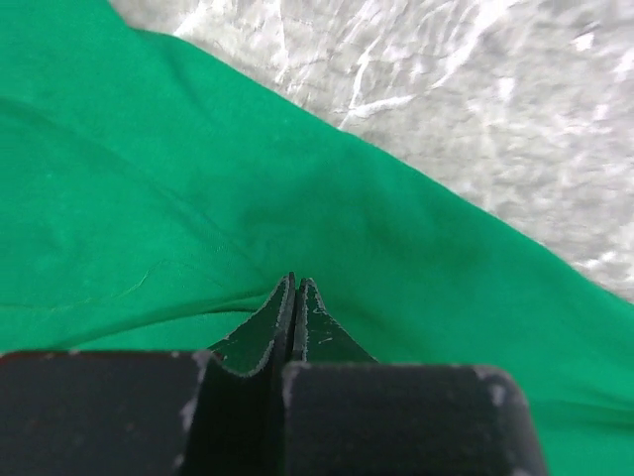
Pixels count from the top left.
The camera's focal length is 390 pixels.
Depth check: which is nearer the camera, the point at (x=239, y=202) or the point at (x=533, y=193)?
The point at (x=239, y=202)
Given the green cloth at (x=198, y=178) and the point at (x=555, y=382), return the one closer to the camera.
The green cloth at (x=198, y=178)
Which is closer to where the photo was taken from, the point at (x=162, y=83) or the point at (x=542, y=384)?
The point at (x=162, y=83)
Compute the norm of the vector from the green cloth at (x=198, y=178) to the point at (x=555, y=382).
20 centimetres
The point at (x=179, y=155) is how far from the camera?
14 centimetres
